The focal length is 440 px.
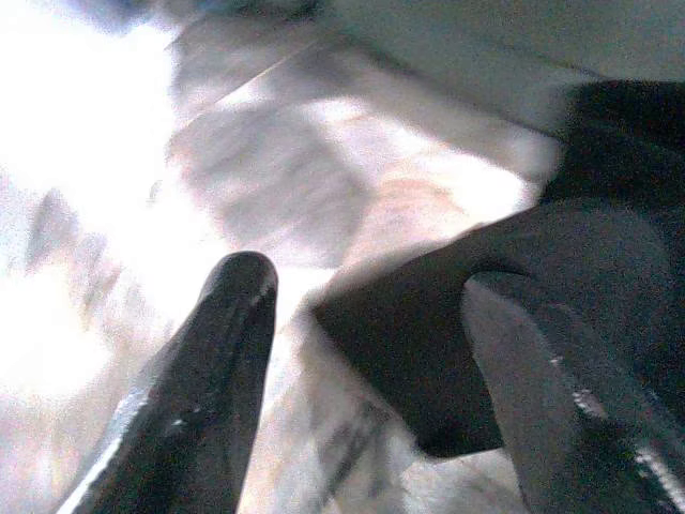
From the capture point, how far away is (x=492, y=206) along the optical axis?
864 millimetres

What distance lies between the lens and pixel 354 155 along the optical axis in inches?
36.64

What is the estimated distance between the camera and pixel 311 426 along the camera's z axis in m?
0.686

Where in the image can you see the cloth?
(412, 337)

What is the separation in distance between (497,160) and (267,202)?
0.489 m

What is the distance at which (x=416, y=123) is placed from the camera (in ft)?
3.165

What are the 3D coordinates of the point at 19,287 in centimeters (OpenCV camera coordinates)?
(-62.0, 5.8, 82.2)

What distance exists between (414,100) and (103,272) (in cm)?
75.4

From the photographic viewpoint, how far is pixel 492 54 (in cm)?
80.4

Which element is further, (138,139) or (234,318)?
(138,139)

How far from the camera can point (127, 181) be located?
926 mm

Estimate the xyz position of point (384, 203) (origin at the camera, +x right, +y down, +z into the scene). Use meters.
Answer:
(0.079, -0.106, 0.875)

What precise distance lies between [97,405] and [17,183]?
552 millimetres

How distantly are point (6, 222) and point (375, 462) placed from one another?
86.9 cm

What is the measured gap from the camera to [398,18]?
0.837m

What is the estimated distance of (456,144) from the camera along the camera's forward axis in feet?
3.069

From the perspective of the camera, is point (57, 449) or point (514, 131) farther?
point (514, 131)

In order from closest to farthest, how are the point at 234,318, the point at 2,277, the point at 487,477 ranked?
the point at 234,318
the point at 487,477
the point at 2,277
